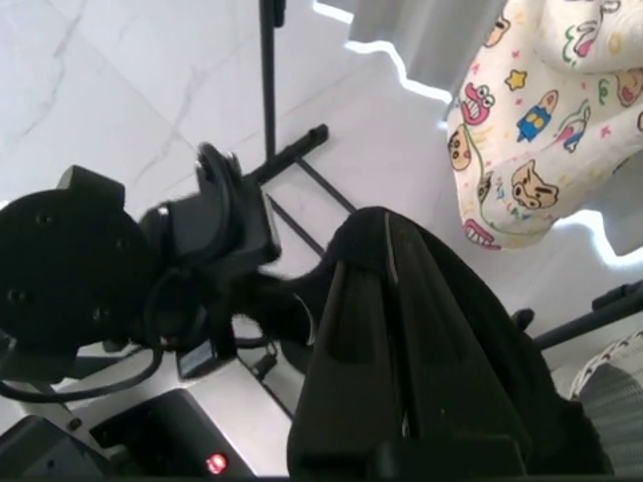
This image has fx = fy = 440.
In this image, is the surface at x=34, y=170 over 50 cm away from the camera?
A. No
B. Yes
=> B
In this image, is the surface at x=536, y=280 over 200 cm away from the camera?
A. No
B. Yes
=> A
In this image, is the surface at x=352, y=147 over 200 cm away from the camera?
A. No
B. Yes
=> A
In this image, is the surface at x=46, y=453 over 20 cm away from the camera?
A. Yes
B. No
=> A
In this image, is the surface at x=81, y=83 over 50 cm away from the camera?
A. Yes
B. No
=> A
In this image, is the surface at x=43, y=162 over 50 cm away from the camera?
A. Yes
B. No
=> A
